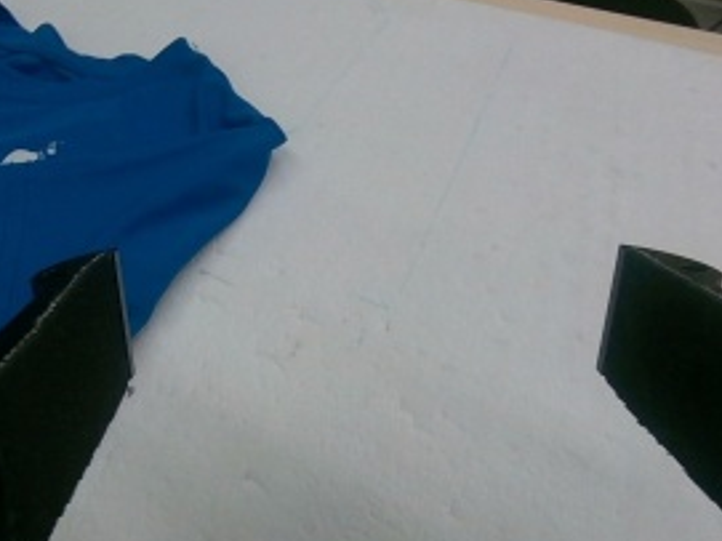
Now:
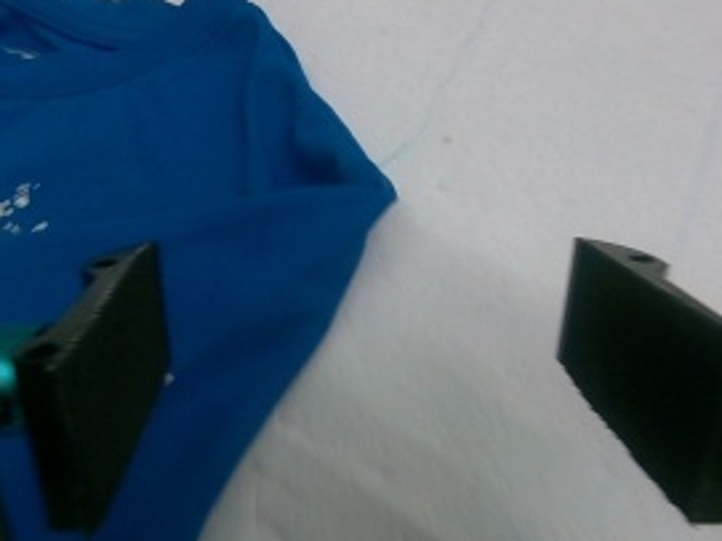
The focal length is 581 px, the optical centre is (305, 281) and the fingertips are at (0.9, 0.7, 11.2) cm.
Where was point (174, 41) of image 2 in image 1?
[150, 74]
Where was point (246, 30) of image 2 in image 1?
[196, 66]
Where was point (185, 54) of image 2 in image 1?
[157, 80]
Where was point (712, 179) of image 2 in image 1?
[476, 142]
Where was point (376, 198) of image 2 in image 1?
[276, 134]
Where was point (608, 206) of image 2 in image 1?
[416, 154]
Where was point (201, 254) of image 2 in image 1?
[168, 166]
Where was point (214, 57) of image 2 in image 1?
[176, 81]
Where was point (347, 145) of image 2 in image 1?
[259, 115]
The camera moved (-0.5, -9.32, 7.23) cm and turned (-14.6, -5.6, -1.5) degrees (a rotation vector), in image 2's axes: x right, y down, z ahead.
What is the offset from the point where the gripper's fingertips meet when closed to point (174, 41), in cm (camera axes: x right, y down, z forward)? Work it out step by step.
Match in image 1: (150, 74)
Lens distortion: small
Without the rotation = (150, 74) rotated by (14.6, 5.6, 1.5) degrees = (201, -111)
Parallax in y = -111 - 41 = -152 px
Pixels from centre = -111 - 281 = -392 px
Depth = (focal length * move down - pixels from centre * move ahead) / parallax = (581 * (-9.32) - (-392) * 7.23) / (-152) = (-5414.92 - (-2834.16)) / (-152) = -2580.76 / (-152) = 17.0 cm
Right of the camera = (x - centre x) * depth / focal length = (174 - 305) * 17.0 / 581 = -3.8 cm
Down from the camera = (y - centre y) * depth / focal length = (41 - 281) * 17.0 / 581 = -7.0 cm
From the fingertips = (right, down, depth) - fingertips = (-3.8, -7.0, 17.0) - (0.9, 0.7, 11.2) = (-4.7, -7.7, 5.8) cm
Between the fingers? no
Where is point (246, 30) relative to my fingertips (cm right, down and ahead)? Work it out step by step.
Match in image 1: (196, 66)
Lens distortion: small
Without the rotation = (196, 66) rotated by (14.6, 5.6, 1.5) degrees = (251, -122)
Parallax in y = -122 - 30 = -152 px
Pixels from centre = -122 - 281 = -403 px
Depth = (focal length * move down - pixels from centre * move ahead) / parallax = (581 * (-9.32) - (-403) * 7.23) / (-152) = (-5414.92 - (-2913.69)) / (-152) = -2501.23 / (-152) = 16.5 cm
Right of the camera = (x - centre x) * depth / focal length = (246 - 305) * 16.5 / 581 = -1.7 cm
Down from the camera = (y - centre y) * depth / focal length = (30 - 281) * 16.5 / 581 = -7.1 cm
From the fingertips = (right, down, depth) - fingertips = (-1.7, -7.1, 16.5) - (0.9, 0.7, 11.2) = (-2.6, -7.8, 5.3) cm
Between the fingers? no
